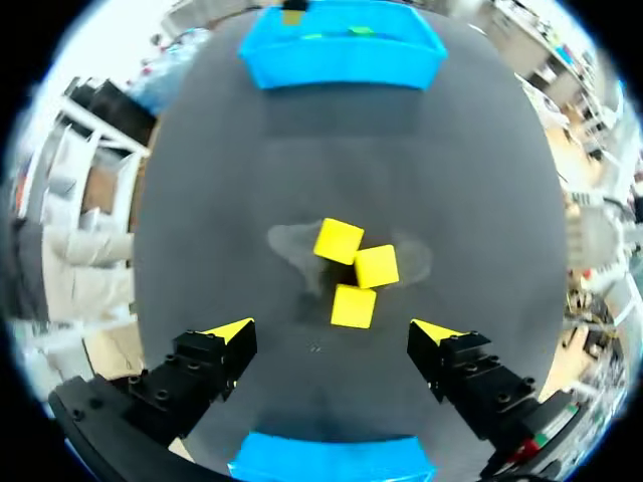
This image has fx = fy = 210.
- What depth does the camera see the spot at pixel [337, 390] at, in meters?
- I'd estimate 0.183 metres.
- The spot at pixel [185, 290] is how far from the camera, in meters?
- I'd say 0.195 metres.
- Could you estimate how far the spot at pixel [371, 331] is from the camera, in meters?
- Depth: 0.188 metres.
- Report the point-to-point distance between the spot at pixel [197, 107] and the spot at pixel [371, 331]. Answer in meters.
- My estimate is 0.371 metres.
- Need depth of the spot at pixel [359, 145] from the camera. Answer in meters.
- I'd estimate 0.202 metres.
